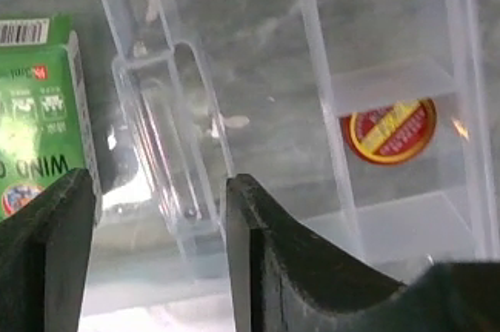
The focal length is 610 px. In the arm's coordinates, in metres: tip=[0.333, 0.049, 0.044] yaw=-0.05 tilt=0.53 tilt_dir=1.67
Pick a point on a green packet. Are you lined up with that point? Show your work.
Green packet: pixel (11, 66)
Spot straight below the gripper: (181, 124)
Error right in the image ≈ -0.041 m
Error up in the image ≈ 0.024 m
Image right, in the arm's axes = (cos(yaw), sin(yaw)) = (cos(-0.05), sin(-0.05)) = (0.999, -0.050)
Image up, in the arm's axes = (-sin(yaw), cos(yaw)) = (0.050, 0.999)
Move = error right × image right + error up × image up = -0.041 × (0.999, -0.050) + 0.024 × (0.050, 0.999) = (-0.040, 0.026) m
Target = tip + move = (0.333, 0.049) + (-0.040, 0.026) = (0.293, 0.075) m
Distance to move = √((-0.040)² + 0.026²) = 0.048 m
Lined up (within 0.02 m)? 0.048 ≥ 0.02, so no
